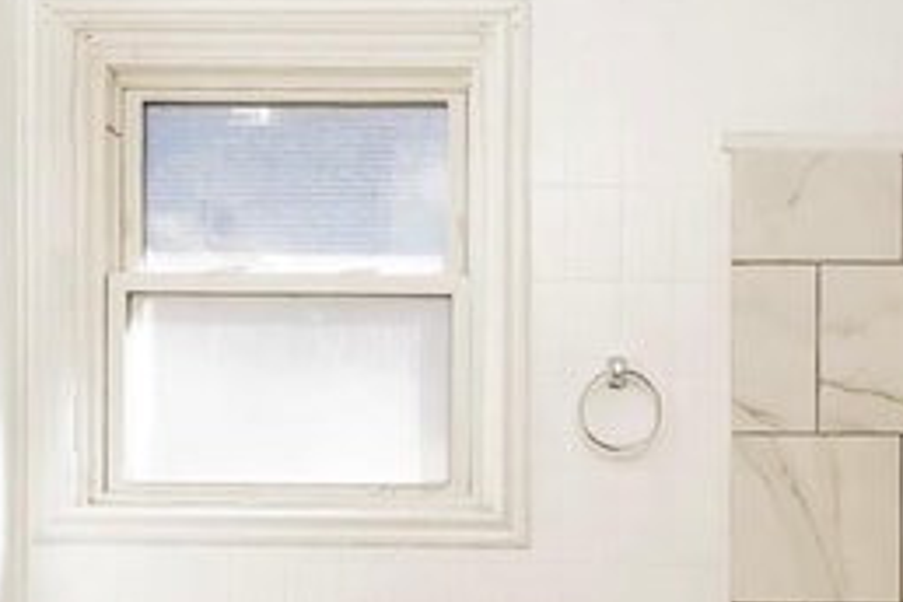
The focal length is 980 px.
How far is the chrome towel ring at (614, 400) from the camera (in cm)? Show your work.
Opposite edges: (619, 355), (619, 457)
Actual span ≈ 18.6 cm
Apparent span = 457 - 355 = 102 px
Distance = focal length × actual span / apparent span = 980 × 18.6 / 102 = 178.7 cm
